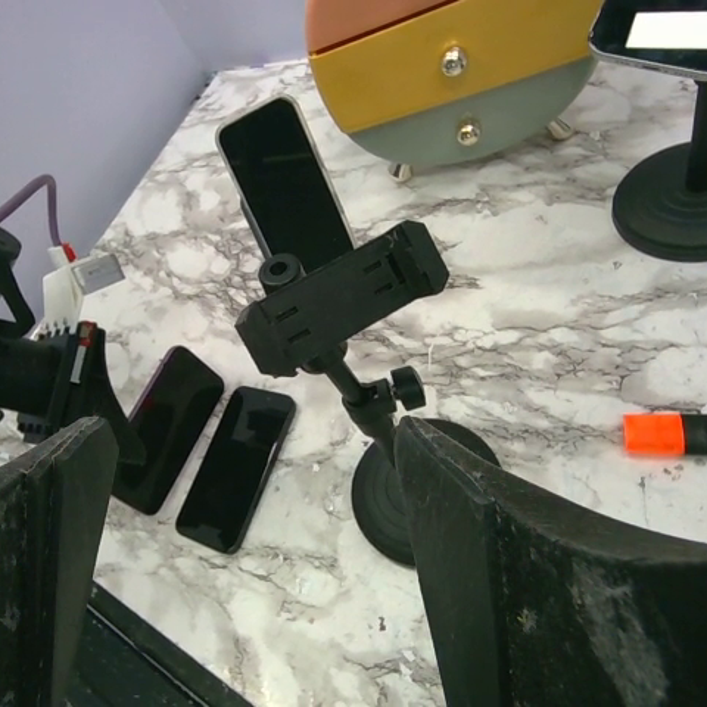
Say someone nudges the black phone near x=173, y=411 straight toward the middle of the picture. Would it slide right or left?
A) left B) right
B) right
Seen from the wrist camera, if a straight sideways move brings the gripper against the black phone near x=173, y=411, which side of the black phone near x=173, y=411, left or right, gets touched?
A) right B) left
A) right
